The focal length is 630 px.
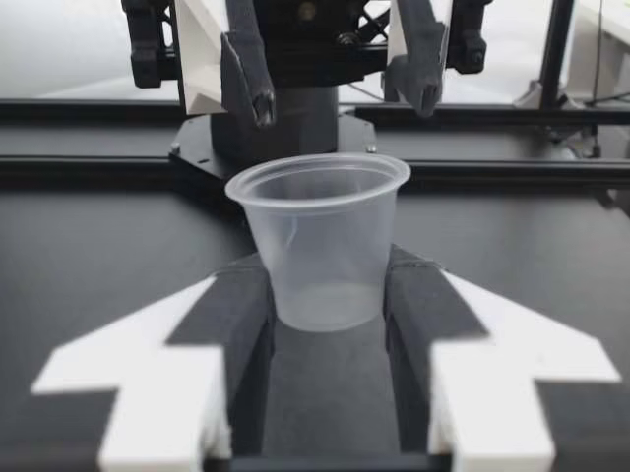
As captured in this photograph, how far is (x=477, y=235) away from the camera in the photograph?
19.63 inches

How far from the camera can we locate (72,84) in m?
0.861

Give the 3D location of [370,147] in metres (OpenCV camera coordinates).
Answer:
(0.035, -0.083, 0.605)

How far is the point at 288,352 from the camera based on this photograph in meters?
0.380

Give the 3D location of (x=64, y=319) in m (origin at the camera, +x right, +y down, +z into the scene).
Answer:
(-0.175, 0.056, 0.408)

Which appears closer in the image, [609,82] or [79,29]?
[79,29]

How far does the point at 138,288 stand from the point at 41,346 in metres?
0.074

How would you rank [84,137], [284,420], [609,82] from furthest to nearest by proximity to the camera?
[609,82] > [84,137] > [284,420]

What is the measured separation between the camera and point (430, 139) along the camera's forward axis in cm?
67.9

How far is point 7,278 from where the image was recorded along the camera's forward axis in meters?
0.447

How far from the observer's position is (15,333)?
0.395 meters

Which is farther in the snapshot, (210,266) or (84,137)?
(84,137)

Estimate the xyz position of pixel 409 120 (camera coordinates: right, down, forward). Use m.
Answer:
(0.088, -0.131, 0.731)

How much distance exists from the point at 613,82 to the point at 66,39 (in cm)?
103.2

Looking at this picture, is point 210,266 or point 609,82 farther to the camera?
point 609,82

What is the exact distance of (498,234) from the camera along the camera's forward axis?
0.500m

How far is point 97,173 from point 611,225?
45.9 cm

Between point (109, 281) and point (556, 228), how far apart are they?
347 millimetres

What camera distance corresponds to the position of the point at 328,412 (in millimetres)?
340

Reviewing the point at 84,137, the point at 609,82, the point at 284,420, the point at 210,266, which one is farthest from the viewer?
the point at 609,82

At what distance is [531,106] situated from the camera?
2.477 ft

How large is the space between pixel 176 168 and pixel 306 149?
4.86 inches
